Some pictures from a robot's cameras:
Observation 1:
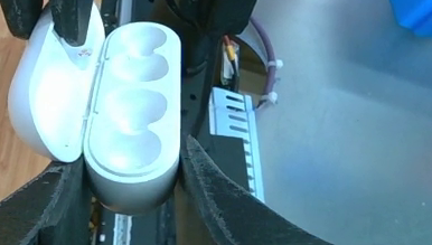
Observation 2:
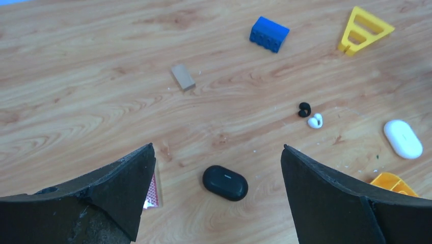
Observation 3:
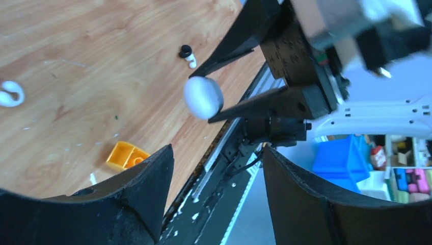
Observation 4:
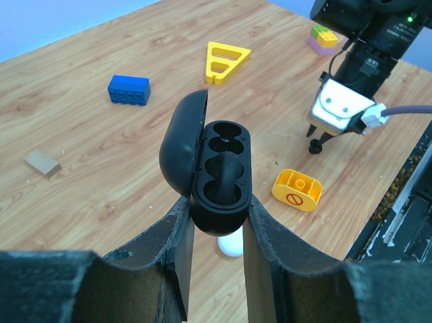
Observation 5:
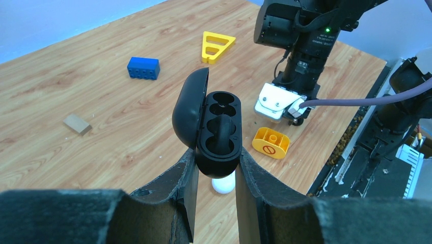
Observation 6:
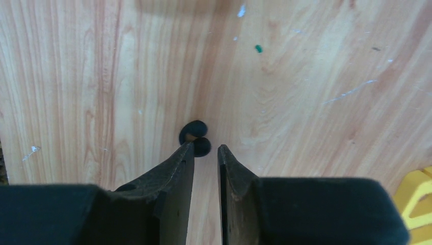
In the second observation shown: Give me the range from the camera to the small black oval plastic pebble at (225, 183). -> 30.6 centimetres.
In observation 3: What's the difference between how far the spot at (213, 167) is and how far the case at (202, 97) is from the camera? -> 23.4 centimetres.
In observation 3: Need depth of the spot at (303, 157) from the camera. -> 69.7 centimetres.
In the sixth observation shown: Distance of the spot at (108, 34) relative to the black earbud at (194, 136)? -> 8.5 centimetres.
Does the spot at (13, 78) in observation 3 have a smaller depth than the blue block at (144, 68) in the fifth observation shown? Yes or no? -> Yes.
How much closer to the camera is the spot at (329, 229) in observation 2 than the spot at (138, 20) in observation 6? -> 3.8 centimetres.
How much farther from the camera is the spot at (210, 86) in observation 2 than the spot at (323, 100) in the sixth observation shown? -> 22.8 centimetres.
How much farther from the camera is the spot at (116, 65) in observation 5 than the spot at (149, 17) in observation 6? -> 41.8 centimetres.
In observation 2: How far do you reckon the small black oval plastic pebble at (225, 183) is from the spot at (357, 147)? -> 23.0 centimetres.
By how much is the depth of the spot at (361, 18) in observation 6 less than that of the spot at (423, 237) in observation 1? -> 31.2 centimetres.
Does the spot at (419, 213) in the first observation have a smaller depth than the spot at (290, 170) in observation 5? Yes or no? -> No.
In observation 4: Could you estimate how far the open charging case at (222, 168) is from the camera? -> 11.6 centimetres.
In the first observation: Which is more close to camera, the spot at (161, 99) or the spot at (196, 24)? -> The spot at (161, 99).
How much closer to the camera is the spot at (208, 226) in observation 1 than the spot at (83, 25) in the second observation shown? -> 34.8 centimetres.
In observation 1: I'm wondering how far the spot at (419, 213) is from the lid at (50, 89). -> 42.7 centimetres.
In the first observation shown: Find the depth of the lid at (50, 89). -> 11.4 centimetres.
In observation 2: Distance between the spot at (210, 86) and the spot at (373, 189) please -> 33.4 centimetres.
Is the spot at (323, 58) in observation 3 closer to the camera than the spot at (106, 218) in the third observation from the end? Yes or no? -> Yes.
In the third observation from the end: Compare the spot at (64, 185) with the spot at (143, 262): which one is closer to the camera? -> The spot at (143, 262).
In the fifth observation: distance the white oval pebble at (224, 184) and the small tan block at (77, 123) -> 30.3 centimetres.
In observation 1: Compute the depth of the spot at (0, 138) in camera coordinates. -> 31.6 centimetres.
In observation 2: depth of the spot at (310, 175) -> 10.4 centimetres.
